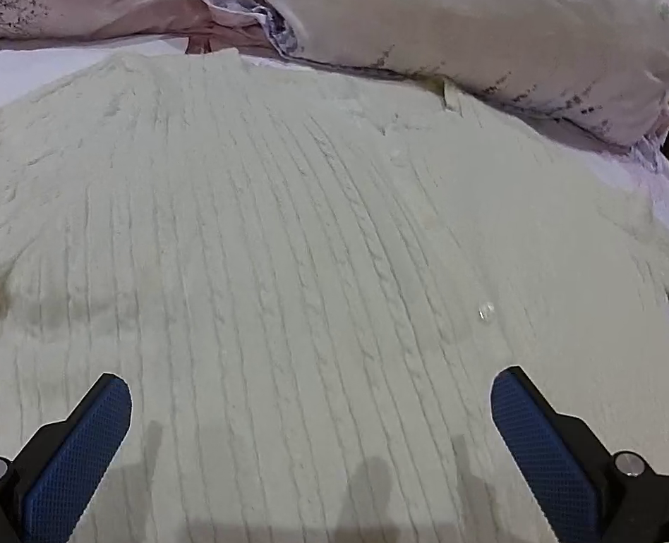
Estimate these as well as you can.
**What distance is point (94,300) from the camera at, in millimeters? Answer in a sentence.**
The camera depth at point (94,300) is 143 millimeters.

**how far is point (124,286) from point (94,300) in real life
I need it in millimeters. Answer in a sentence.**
Between point (94,300) and point (124,286), the distance is 13 millimeters.

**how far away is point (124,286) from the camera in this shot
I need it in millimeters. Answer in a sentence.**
Looking through the camera, point (124,286) is about 152 millimeters away.

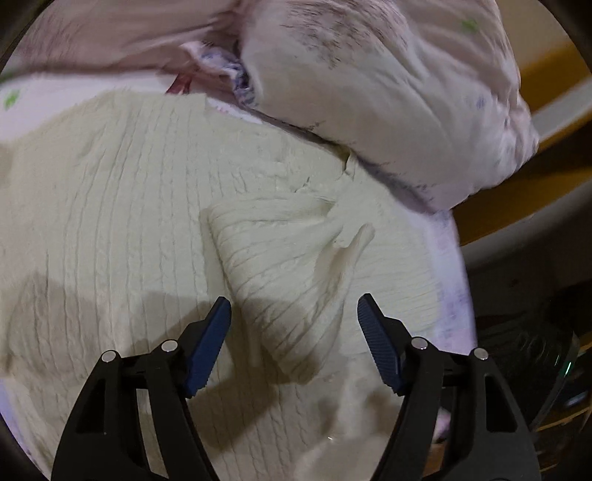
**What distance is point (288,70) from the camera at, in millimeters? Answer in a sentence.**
The camera depth at point (288,70) is 165 millimeters.

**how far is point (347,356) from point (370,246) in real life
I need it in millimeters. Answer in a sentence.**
Between point (370,246) and point (347,356), the distance is 118 millimeters.

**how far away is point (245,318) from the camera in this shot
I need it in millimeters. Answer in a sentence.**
Looking through the camera, point (245,318) is about 120 millimeters away.

